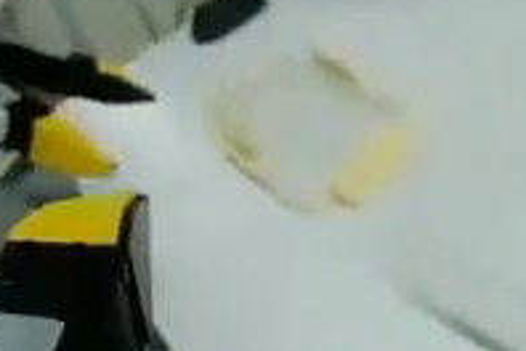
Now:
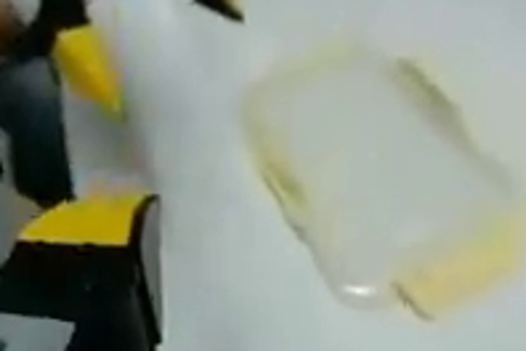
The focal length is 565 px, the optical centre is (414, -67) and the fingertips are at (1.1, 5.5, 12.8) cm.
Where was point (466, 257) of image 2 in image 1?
[377, 163]
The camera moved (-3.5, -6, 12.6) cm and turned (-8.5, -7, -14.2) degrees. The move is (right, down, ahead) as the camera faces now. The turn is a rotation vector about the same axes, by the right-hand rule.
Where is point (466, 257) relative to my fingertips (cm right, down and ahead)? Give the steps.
In image 1: (377, 163)
Lens distortion: too large to triangulate
Depth ≈ 23.3 cm
Right of the camera ≈ 2.5 cm
Down from the camera ≈ 15.2 cm
From the fingertips = (right, down, depth) − fingertips = (2.5, 15.2, 23.3) − (1.1, 5.5, 12.8) = (1.4, 9.7, 10.5) cm
Is that point where the fingertips would close? no
